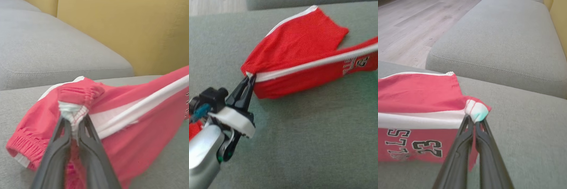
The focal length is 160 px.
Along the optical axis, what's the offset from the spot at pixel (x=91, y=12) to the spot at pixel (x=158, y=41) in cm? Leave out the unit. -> -32.7
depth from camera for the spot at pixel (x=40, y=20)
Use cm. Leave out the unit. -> 97.9
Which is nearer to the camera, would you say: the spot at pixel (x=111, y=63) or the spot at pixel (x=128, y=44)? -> spot at pixel (x=111, y=63)
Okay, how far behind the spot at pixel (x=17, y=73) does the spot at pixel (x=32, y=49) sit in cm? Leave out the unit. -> 9.9
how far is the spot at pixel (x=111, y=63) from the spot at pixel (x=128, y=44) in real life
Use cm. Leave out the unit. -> 20.1
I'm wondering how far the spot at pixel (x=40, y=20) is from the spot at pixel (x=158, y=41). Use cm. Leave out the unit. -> 68.7
